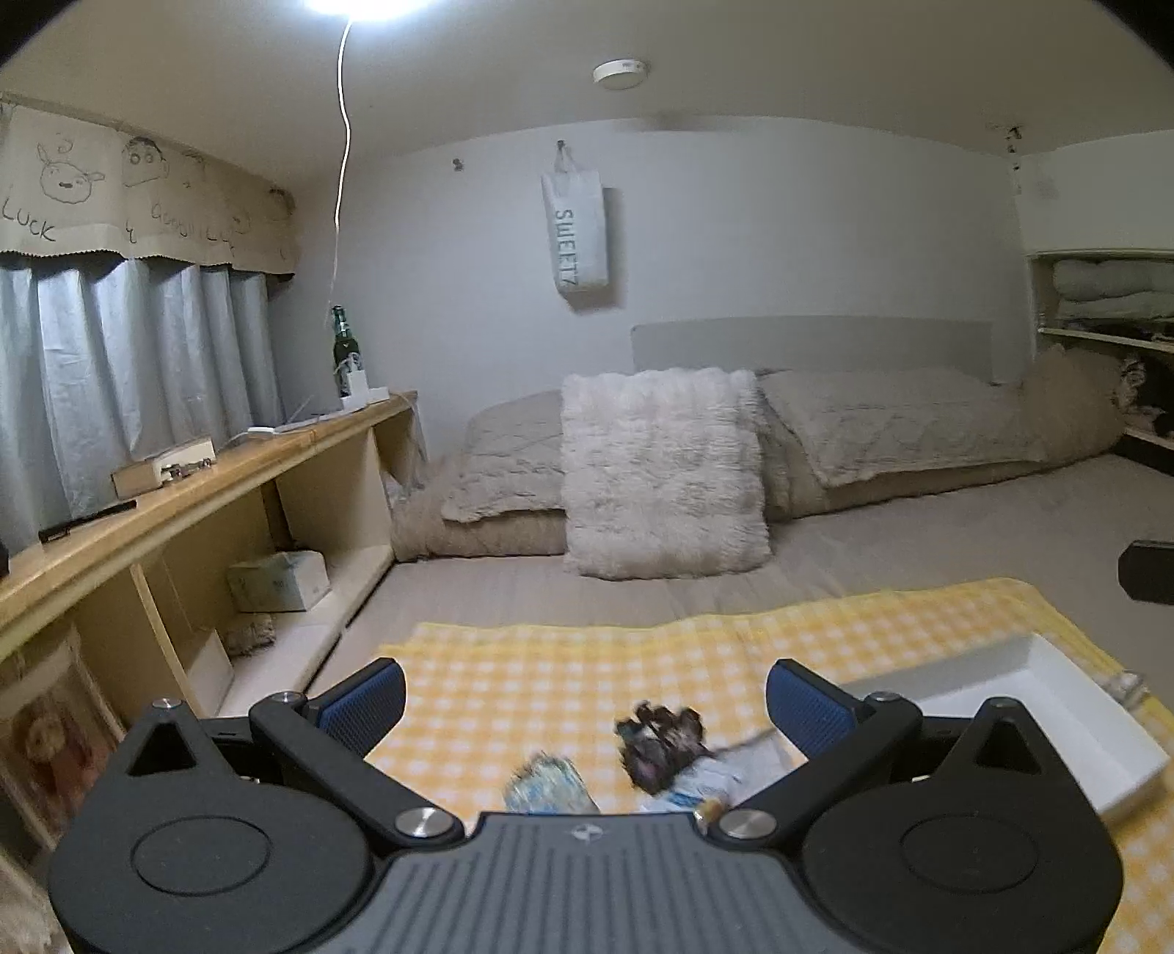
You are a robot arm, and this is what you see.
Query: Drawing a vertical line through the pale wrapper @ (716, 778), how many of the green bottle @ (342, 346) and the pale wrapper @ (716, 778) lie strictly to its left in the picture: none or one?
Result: one
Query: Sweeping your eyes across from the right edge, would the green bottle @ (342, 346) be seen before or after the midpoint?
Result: after
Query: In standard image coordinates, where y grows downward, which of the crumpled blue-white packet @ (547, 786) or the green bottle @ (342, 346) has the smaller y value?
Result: the green bottle
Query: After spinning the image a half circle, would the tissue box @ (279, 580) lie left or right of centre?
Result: right
